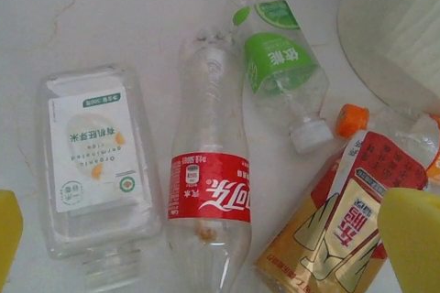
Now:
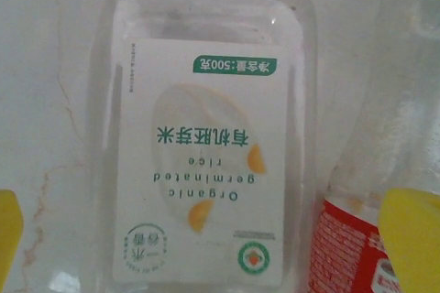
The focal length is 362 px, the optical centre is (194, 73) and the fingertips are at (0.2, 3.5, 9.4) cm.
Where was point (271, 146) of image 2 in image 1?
[125, 131]
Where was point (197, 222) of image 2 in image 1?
[96, 175]
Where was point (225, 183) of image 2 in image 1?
[107, 153]
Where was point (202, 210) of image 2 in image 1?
[98, 168]
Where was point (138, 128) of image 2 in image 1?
[60, 137]
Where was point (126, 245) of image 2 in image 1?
[62, 193]
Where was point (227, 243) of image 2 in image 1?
[113, 180]
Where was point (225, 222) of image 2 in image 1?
[110, 171]
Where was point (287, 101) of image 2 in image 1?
[128, 109]
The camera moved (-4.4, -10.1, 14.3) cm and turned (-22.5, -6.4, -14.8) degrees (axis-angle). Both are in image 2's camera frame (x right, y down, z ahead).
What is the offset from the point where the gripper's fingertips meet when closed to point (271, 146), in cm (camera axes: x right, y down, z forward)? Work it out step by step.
In image 1: (125, 131)
Lens distortion: small
With the camera's turn undone = (125, 131) rotated by (22.5, 6.4, 14.8) degrees = (171, -26)
Parallax in y = -26 - 146 = -172 px
Pixels from centre = -26 - 73 = -99 px
Depth = (focal length × move down - pixels from centre × move ahead) / parallax = (362 × (-10.1) - (-99) × 14.3) / (-172) = (-3656.2 - (-1415.7)) / (-172) = -2240.5 / (-172) = 13.0 cm
Right of the camera = (x - centre x) × depth / focal length = (271 - 194) × 13.0 / 362 = 2.8 cm
Down from the camera = (y - centre y) × depth / focal length = (146 - 73) × 13.0 / 362 = 2.6 cm
From the fingertips = (right, down, depth) - fingertips = (2.8, 2.6, 13.0) - (0.2, 3.5, 9.4) = (2.6, -0.9, 3.6) cm
Between the fingers? no
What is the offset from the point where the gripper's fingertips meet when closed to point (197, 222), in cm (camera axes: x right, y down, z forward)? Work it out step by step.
In image 1: (96, 175)
Lens distortion: small
With the camera's turn undone = (96, 175) rotated by (22.5, 6.4, 14.8) degrees = (136, 9)
Parallax in y = 9 - 222 = -213 px
Pixels from centre = 9 - 73 = -64 px
Depth = (focal length × move down - pixels from centre × move ahead) / parallax = (362 × (-10.1) - (-64) × 14.3) / (-213) = (-3656.2 - (-915.2)) / (-213) = -2741 / (-213) = 12.9 cm
Right of the camera = (x - centre x) × depth / focal length = (197 - 194) × 12.9 / 362 = 0.1 cm
Down from the camera = (y - centre y) × depth / focal length = (222 - 73) × 12.9 / 362 = 5.3 cm
From the fingertips = (right, down, depth) - fingertips = (0.1, 5.3, 12.9) - (0.2, 3.5, 9.4) = (-0.1, 1.8, 3.5) cm
Between the fingers? no
